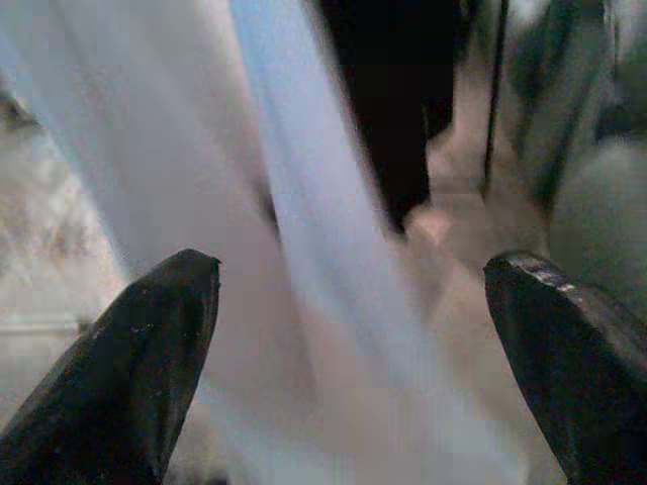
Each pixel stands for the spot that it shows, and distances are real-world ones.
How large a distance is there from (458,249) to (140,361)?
84.8cm

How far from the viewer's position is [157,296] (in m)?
0.072

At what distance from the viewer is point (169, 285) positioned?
0.250 ft

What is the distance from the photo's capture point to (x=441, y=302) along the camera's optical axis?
77.4 cm

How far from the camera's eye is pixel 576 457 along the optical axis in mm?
67

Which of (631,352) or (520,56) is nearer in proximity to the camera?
(631,352)

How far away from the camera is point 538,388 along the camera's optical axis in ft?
0.256

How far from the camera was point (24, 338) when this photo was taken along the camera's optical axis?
88.0 centimetres

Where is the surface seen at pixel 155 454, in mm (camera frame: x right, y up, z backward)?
(-28, -37, -68)

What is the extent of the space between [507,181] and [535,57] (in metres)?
0.259

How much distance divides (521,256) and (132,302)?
82mm

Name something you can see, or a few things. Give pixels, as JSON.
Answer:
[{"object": "white cloth", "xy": [304, 244]}]

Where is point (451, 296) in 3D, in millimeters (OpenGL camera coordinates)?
(244, -114, -773)

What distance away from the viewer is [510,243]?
0.823 m

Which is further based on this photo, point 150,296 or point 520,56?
point 520,56

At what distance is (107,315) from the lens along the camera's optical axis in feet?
0.227

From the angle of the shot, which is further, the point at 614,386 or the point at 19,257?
the point at 19,257

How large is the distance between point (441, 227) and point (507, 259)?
2.715 ft
